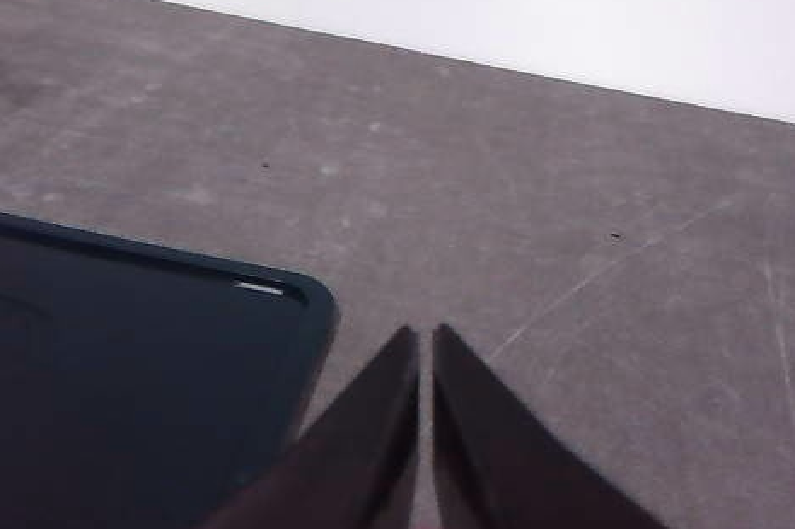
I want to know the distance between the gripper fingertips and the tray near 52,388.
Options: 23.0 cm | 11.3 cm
23.0 cm
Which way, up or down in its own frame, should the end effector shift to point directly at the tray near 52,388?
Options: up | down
down
